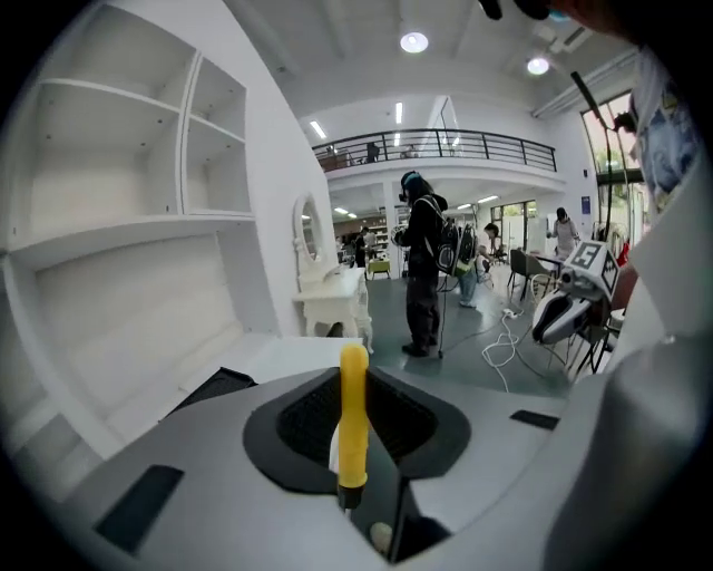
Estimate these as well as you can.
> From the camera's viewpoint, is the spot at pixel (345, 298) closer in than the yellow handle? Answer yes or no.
no
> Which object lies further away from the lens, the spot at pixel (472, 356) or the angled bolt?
can't see any angled bolt
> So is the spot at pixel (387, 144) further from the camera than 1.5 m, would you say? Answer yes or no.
yes
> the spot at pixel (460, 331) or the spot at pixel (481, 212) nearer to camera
spot at pixel (460, 331)
